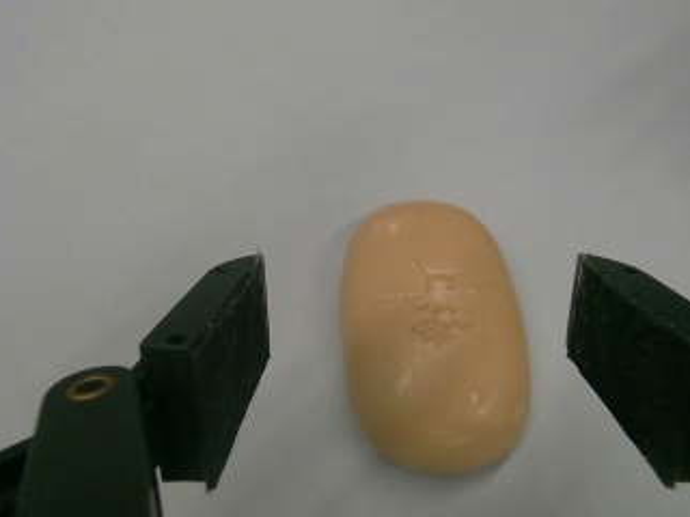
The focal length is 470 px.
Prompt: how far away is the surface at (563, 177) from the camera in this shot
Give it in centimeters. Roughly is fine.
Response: Depth: 20 cm.

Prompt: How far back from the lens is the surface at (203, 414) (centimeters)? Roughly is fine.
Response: I'd say 7 cm.

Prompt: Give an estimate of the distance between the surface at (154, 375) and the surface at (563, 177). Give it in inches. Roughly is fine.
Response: roughly 7 in

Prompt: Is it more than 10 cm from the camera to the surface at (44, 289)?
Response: Yes.

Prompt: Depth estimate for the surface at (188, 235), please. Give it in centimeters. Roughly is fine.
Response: Depth: 19 cm.

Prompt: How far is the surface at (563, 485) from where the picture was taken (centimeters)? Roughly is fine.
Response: 14 cm, roughly.

